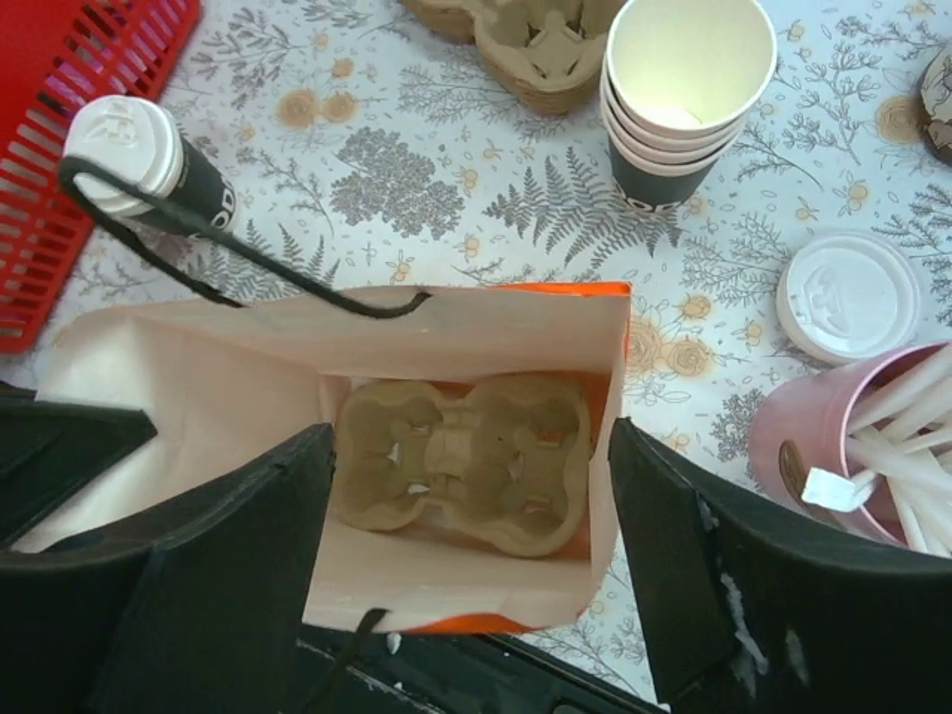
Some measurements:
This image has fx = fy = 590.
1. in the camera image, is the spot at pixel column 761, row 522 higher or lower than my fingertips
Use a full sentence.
The spot at pixel column 761, row 522 is lower in the camera image.
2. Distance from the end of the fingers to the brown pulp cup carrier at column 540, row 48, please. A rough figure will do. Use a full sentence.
The brown pulp cup carrier at column 540, row 48 sits 16 inches from the gripper's fingertips.
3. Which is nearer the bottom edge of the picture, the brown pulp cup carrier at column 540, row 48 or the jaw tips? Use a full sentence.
The jaw tips are closer to the bottom edge than the brown pulp cup carrier at column 540, row 48.
